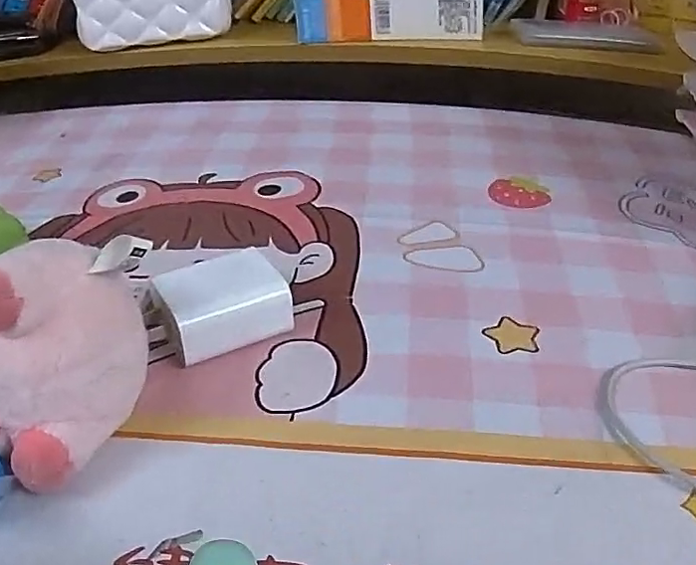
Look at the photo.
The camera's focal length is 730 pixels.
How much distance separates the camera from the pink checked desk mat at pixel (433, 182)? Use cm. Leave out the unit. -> 44.7
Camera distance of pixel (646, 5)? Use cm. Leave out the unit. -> 61.9
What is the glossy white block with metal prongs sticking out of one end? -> A plug-in power adapter
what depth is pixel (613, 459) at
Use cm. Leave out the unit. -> 26.4
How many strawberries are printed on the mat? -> Just one
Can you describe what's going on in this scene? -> A desk is covered with a pink and white checked mat printed with a cartoon girl, a strawberry and stars. A white plug adapter and a pink plush toy rest on it, and a pale cable curves in from the right. Behind the mat is a wooden shelf holding books and a white quilted item.
